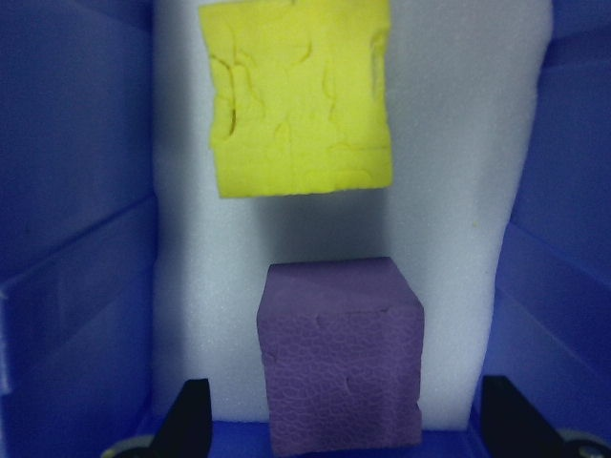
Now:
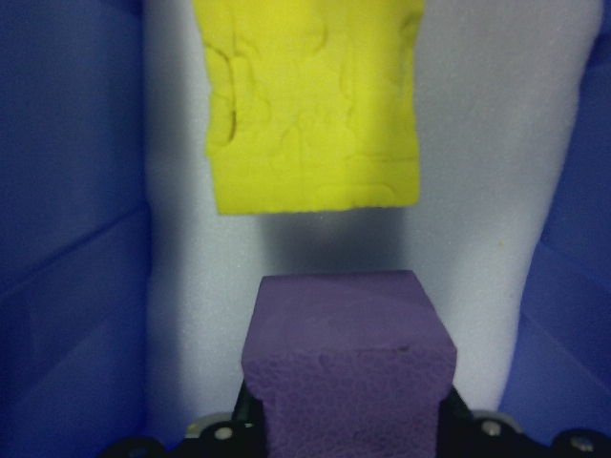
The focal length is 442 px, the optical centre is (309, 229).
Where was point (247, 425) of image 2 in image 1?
on the gripper
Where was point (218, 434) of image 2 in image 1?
on the gripper
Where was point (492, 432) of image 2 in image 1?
on the gripper
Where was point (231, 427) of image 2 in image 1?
on the gripper
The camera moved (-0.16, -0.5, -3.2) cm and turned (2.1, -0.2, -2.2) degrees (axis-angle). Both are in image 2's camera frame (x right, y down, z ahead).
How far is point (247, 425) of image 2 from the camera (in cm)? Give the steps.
Match in image 1: it moves with the camera, so can't triangulate
Depth by eye ≈ 11.5 cm
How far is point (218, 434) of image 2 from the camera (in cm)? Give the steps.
Match in image 1: it moves with the camera, so can't triangulate
Depth by eye ≈ 11.0 cm
